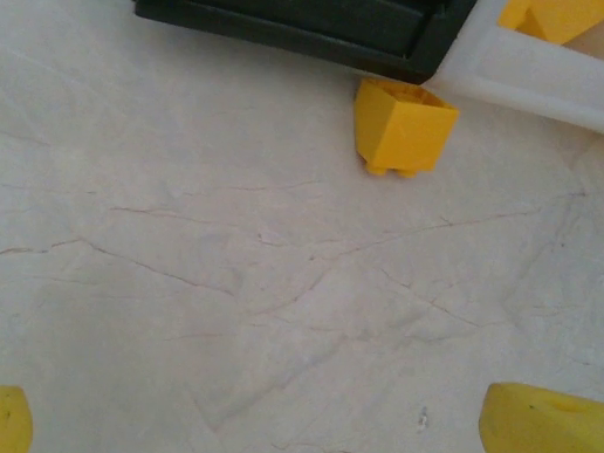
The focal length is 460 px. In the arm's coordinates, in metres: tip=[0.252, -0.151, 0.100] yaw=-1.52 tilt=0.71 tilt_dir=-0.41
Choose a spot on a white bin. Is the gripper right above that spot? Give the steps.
White bin: at (540, 76)
Where the gripper would land: (172, 365)
Gap right in the picture ≈ 0.147 m
Gap up in the picture ≈ 0.119 m
Picture right, in the arm's axes = (cos(yaw), sin(yaw)) = (cos(-1.52), sin(-1.52)) = (0.051, -0.999)
Picture up, in the arm's axes = (-sin(yaw), cos(yaw)) = (0.999, 0.051)
Move = gap right × picture right + gap up × picture up = 0.147 × (0.051, -0.999) + 0.119 × (0.999, 0.051) = (0.126, -0.141) m
New position = tip + move = (0.252, -0.151) + (0.126, -0.141) = (0.378, -0.292) m
Length of the move = √(0.126² + (-0.141)²) = 0.189 m
Lined up (within 0.02 m)? 0.189 ≥ 0.02, so no
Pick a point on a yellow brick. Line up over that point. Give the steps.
Yellow brick: at (404, 127)
Where the gripper would land: (172, 365)
Gap right in the picture ≈ 0.087 m
Gap up in the picture ≈ 0.094 m
Picture right, in the arm's axes = (cos(yaw), sin(yaw)) = (cos(-1.52), sin(-1.52)) = (0.051, -0.999)
Picture up, in the arm's axes = (-sin(yaw), cos(yaw)) = (0.999, 0.051)
Move = gap right × picture right + gap up × picture up = 0.087 × (0.051, -0.999) + 0.094 × (0.999, 0.051) = (0.098, -0.082) m
New position = tip + move = (0.252, -0.151) + (0.098, -0.082) = (0.350, -0.233) m
Length of the move = √(0.098² + (-0.082)²) = 0.128 m
Already lined up (within 0.02 m)? 0.128 ≥ 0.02, so no
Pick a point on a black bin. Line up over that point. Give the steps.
Black bin: at (281, 6)
Where the gripper would land: (172, 365)
Gap right in the picture ≈ 0.027 m
Gap up in the picture ≈ 0.127 m
Picture right, in the arm's axes = (cos(yaw), sin(yaw)) = (cos(-1.52), sin(-1.52)) = (0.051, -0.999)
Picture up, in the arm's axes = (-sin(yaw), cos(yaw)) = (0.999, 0.051)
Move = gap right × picture right + gap up × picture up = 0.027 × (0.051, -0.999) + 0.127 × (0.999, 0.051) = (0.128, -0.020) m
New position = tip + move = (0.252, -0.151) + (0.128, -0.020) = (0.380, -0.171) m
Length of the move = √(0.128² + (-0.020)²) = 0.130 m
Already lined up (within 0.02 m)? 0.130 ≥ 0.02, so no
